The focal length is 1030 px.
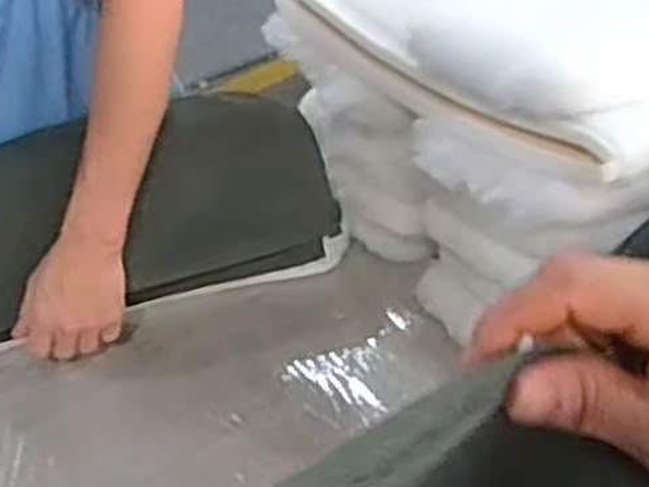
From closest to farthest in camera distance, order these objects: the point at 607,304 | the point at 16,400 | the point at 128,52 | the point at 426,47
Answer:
the point at 607,304
the point at 426,47
the point at 128,52
the point at 16,400

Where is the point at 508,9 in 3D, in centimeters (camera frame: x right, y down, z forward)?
(18.5, -23.5, 102.7)

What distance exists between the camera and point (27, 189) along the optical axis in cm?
105.2

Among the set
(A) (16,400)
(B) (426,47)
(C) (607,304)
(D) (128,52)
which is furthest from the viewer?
(A) (16,400)

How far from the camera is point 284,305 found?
1.18 m

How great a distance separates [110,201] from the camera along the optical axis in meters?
1.04

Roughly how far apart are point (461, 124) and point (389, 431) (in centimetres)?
62.6

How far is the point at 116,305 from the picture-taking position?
1.08 m

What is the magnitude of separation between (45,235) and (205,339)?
0.659ft

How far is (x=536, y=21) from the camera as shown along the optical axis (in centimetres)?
101.9

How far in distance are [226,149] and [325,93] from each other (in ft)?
0.42

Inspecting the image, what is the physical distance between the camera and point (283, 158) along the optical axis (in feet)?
3.62

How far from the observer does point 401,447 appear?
29.2cm

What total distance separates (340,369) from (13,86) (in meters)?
0.43

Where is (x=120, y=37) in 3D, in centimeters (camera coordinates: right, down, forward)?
(-19.0, -19.3, 99.6)

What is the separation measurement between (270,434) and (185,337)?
18.2cm

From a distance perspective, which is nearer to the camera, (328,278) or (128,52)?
(128,52)

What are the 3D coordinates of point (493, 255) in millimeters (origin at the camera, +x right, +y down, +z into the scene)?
(158, 11, 956)

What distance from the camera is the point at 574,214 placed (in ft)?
2.78

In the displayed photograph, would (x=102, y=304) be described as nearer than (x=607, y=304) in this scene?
No

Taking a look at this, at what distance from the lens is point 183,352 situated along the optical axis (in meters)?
1.13

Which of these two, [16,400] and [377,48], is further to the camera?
[16,400]

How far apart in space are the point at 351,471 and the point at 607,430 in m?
0.10
